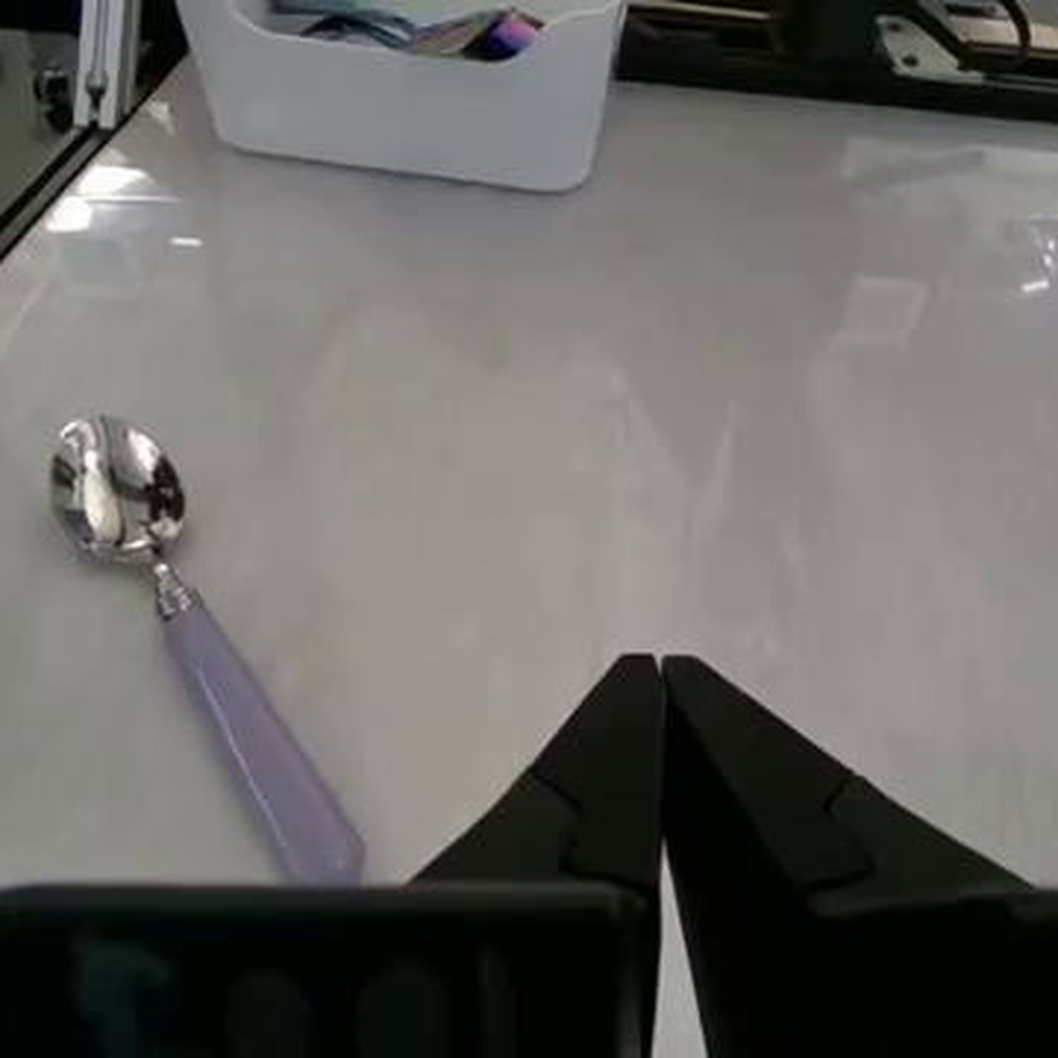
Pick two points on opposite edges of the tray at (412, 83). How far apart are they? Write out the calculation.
Actual span ≈ 17.3 cm
Edges: (207, 96), (606, 96)
Apparent span = 606 - 207 = 399 px
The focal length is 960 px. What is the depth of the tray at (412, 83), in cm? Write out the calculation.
Depth = focal length · actual span / apparent span = 960 · 17.3 / 399 = 41.6 cm
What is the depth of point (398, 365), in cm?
34.2
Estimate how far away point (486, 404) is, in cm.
33.2
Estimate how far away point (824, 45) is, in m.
0.53
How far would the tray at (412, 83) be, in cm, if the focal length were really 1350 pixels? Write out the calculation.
Depth = focal length · actual span / apparent span = 1350 · 17.3 / 399 = 58.5 cm
